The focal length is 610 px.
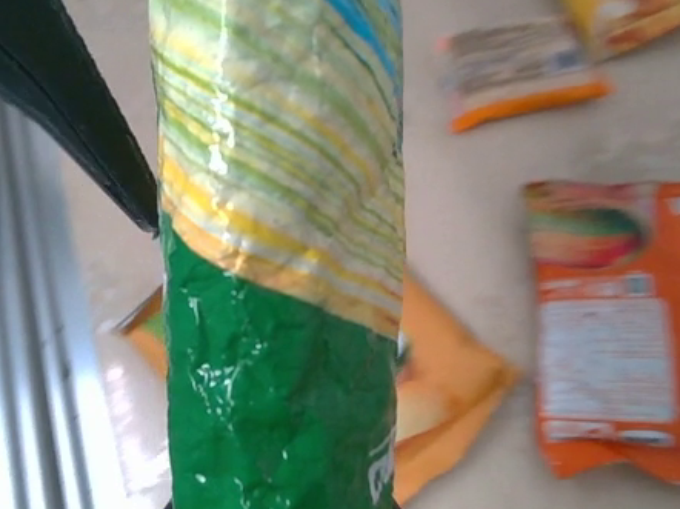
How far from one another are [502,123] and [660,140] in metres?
0.095

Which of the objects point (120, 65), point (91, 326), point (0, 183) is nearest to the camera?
point (91, 326)

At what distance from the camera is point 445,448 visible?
315mm

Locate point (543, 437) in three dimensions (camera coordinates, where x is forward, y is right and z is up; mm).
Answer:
(314, 102, -93)

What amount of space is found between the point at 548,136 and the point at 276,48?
393mm

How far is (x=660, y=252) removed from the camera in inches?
13.22

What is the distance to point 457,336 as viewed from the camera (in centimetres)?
33.7

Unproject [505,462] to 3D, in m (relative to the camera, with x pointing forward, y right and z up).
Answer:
(0.321, 0.086, -0.108)

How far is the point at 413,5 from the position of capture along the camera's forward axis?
0.487 metres

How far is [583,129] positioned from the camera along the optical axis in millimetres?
413

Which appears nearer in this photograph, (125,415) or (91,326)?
(125,415)

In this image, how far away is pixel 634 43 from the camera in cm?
42.9

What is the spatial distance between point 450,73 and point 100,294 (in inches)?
11.21

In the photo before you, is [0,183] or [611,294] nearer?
[611,294]

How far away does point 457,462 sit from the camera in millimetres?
313

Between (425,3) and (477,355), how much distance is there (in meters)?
0.293

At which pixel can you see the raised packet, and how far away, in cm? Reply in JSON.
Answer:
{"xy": [277, 375], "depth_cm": 5.1}

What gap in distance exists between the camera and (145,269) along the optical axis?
1.315ft
